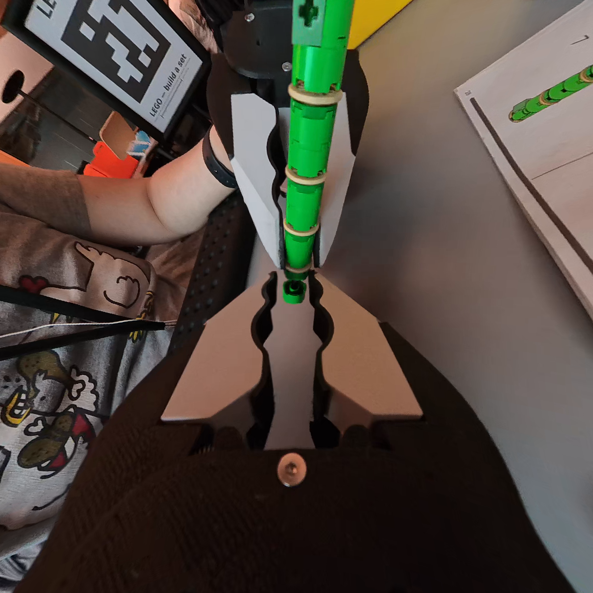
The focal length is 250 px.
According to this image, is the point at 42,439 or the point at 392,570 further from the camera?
the point at 42,439

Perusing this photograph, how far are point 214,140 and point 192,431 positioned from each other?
28.7 centimetres

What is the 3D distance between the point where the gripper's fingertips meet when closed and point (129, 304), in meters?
0.268

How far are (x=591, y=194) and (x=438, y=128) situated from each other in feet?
0.337

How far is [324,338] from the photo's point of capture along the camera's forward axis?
0.106m

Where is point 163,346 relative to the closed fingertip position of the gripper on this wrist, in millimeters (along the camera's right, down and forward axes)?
(-161, 75, 151)

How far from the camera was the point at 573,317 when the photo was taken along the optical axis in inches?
3.62

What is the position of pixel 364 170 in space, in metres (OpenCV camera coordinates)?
(0.055, -0.101, 0.200)

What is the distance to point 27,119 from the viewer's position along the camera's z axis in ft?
12.754

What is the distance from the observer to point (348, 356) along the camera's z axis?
0.081 m

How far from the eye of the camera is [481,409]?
0.099m

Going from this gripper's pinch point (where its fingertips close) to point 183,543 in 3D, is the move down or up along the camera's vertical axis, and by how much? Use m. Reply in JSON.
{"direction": "down", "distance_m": 0.054}

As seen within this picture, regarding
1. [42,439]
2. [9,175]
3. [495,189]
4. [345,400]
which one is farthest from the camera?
[9,175]

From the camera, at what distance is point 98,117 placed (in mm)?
4268

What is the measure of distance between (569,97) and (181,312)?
329 millimetres

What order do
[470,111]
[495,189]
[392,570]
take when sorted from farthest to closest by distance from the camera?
[470,111] > [495,189] > [392,570]

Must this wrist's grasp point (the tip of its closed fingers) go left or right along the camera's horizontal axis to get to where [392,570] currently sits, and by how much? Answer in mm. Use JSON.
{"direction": "right", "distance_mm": 16}

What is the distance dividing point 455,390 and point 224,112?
0.557ft

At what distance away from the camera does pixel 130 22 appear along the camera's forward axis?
529 millimetres

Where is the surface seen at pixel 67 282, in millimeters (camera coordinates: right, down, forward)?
(-258, -16, 281)

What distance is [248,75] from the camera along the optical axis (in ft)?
0.469

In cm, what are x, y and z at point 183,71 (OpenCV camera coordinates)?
(-27.6, -55.0, 60.9)

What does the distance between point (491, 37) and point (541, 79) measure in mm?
67

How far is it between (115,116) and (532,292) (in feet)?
9.515

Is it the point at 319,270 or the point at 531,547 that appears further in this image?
the point at 319,270

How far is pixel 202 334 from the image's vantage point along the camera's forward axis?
0.090 m

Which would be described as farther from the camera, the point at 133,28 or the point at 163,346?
the point at 133,28
